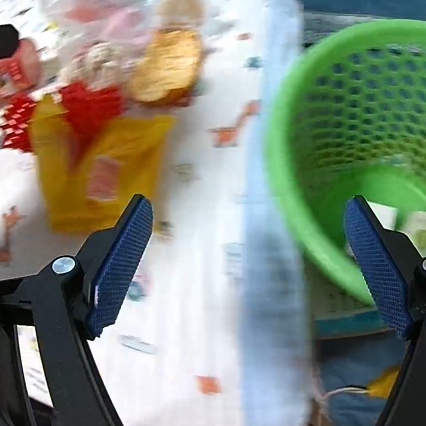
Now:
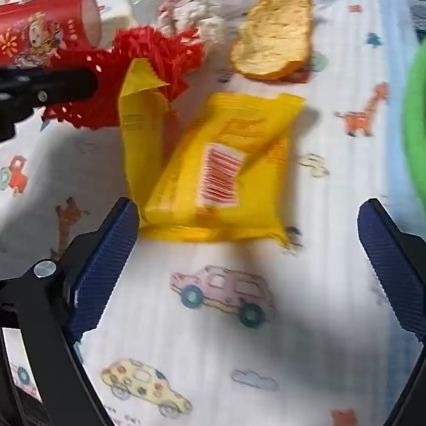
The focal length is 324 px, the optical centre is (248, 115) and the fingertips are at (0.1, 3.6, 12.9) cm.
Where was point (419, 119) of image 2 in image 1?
[280, 129]
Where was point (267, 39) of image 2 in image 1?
[163, 70]
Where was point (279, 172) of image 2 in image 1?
[153, 177]
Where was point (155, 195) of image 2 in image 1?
[62, 197]
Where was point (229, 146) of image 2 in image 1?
[112, 158]
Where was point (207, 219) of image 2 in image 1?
[94, 213]
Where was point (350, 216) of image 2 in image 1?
[211, 212]
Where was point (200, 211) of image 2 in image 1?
[89, 207]
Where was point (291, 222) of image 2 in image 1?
[165, 218]
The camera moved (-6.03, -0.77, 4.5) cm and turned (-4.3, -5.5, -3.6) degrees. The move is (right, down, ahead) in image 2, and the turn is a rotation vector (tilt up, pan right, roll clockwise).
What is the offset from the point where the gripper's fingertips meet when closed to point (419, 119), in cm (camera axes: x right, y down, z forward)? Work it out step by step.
Match in image 1: (280, 129)
Lens distortion: too large to triangulate
Estimated depth ~ 17.8 cm
Right of the camera ~ 10.5 cm
Down from the camera ~ 0.2 cm
From the fingertips = (right, down, depth) - fingertips = (10.5, 0.2, 17.8) - (0.1, 3.6, 12.9) = (10.4, -3.4, 4.9) cm
Between the fingers? no
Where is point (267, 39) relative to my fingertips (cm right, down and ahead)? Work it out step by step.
Match in image 1: (163, 70)
Lens distortion: small
Corrected for the turn = (163, 70) rotated by (4.3, 5.5, 3.6) degrees = (198, 42)
Disparity in x = 198 - 267 = -69 px
Pixels from centre = 198 - 248 = -50 px
Depth = (focal length * move right - pixels from centre * move ahead) / disparity = (324 * (-6.03) - (-50) * 4.5) / (-69) = (-1953.72 - (-225)) / (-69) = -1728.72 / (-69) = 25.1 cm
Right of the camera ~ 1.5 cm
Down from the camera ~ -6.0 cm
From the fingertips = (right, down, depth) - fingertips = (1.5, -6.0, 25.1) - (0.1, 3.6, 12.9) = (1.4, -9.6, 12.2) cm
Between the fingers? no
